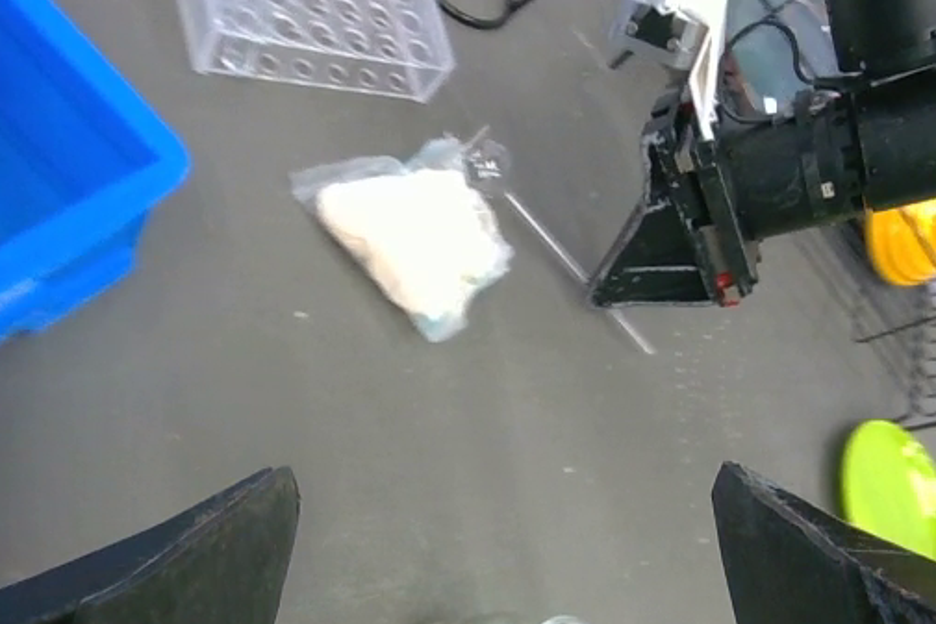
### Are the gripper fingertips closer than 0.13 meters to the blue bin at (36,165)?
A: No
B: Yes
A

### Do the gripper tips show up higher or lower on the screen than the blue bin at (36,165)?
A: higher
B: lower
B

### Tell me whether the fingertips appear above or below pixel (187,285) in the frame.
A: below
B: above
A

